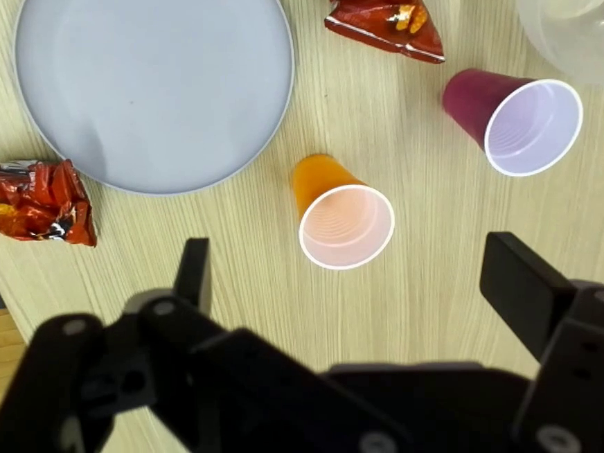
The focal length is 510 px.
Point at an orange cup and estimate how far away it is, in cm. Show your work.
Location: (347, 212)
Opposite edges: (338, 162), (351, 267)
Apparent size = √((351 - 338)² + (267 - 162)²) = 106 px
True size ≈ 11.0 cm
Distance = focal length × true size / apparent size = 510 × 11.0 / 106 = 52.9 cm
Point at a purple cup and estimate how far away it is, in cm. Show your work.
Location: (516, 112)
Opposite edges: (503, 173), (516, 77)
Apparent size = √((516 - 503)² + (173 - 77)²) = 97 px
True size ≈ 8.9 cm
Distance = focal length × true size / apparent size = 510 × 8.9 / 97 = 46.8 cm
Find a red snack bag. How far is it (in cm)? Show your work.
Location: (23, 199)
Opposite edges: (26, 239), (33, 161)
Apparent size = √((33 - 26)² + (239 - 161)²) = 78 px
True size ≈ 7.9 cm
Distance = focal length × true size / apparent size = 510 × 7.9 / 78 = 51.7 cm
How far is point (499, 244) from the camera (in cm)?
15.0
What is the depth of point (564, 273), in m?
0.69
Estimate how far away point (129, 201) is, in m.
0.57
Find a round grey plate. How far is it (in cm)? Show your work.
Location: (153, 46)
Opposite edges: (15, 74), (293, 74)
Apparent size = 293 - 15 = 278 px
True size ≈ 27.1 cm
Distance = focal length × true size / apparent size = 510 × 27.1 / 278 = 49.7 cm
